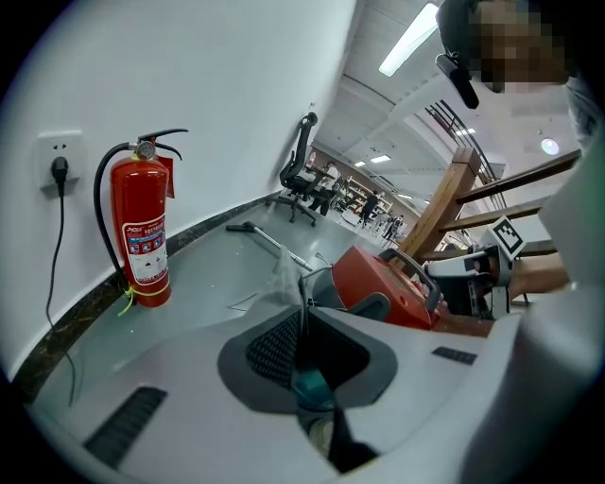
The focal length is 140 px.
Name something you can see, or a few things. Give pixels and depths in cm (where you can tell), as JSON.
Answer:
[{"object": "dust bag", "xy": [281, 272]}, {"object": "vacuum cleaner", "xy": [383, 287], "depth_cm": 15.3}]

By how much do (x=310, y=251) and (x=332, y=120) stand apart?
4619mm

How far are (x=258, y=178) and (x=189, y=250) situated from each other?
839 millimetres

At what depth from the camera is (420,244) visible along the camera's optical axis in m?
0.783

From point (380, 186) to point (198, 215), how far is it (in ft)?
19.716

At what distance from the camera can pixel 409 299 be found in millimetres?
155

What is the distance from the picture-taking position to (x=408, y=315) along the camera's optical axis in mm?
127

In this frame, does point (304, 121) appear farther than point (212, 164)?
Yes

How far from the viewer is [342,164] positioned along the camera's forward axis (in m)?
5.103

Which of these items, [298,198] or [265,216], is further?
[298,198]

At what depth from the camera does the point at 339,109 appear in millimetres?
2857

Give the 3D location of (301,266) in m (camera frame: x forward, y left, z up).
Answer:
(0.835, 0.010, -0.155)

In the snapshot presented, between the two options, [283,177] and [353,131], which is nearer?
[283,177]

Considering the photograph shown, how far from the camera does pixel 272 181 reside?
5.294 feet

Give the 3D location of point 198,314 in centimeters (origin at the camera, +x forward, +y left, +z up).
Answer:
(38.0, 34.4, -24.7)

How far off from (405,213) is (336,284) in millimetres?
6325

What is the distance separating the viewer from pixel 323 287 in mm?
234

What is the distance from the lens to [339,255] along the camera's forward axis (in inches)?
55.65
